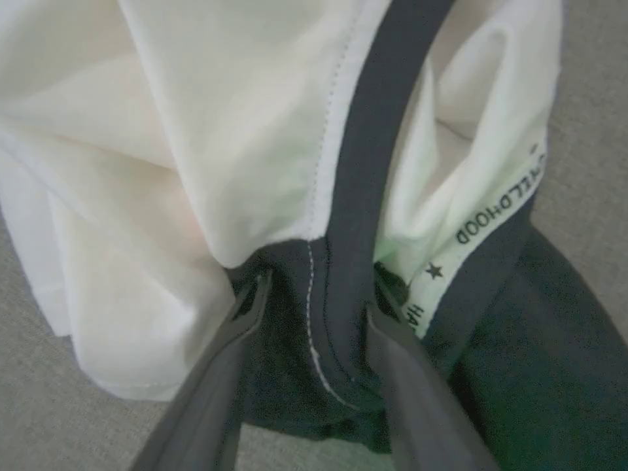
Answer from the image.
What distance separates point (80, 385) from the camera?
12.0 centimeters from the camera.

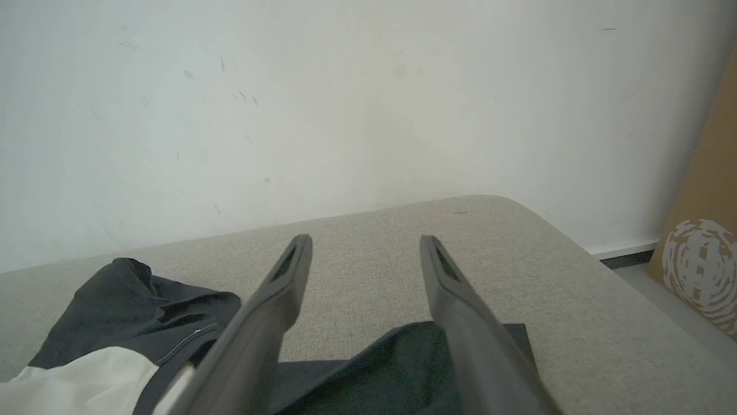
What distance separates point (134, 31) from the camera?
45.1 centimeters from the camera.

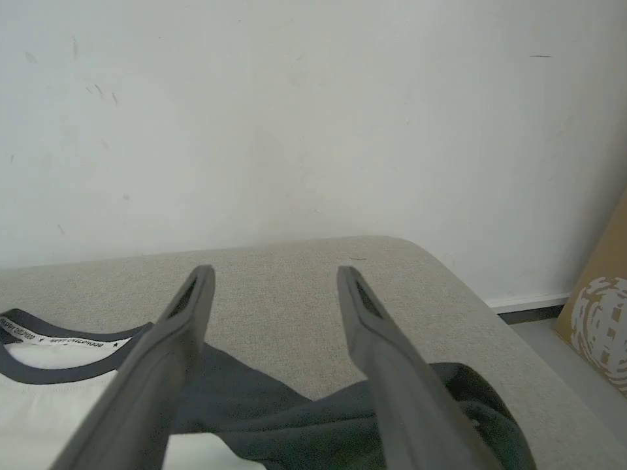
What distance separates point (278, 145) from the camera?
50.5 centimeters from the camera.

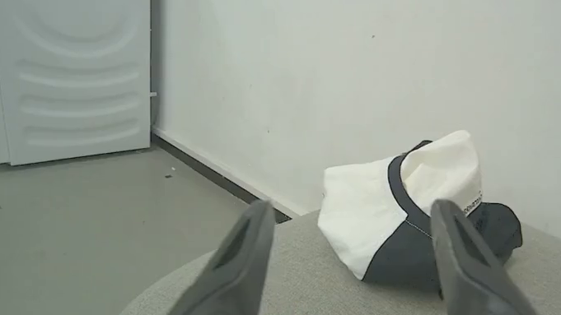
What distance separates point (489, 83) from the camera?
68.6 centimeters from the camera.

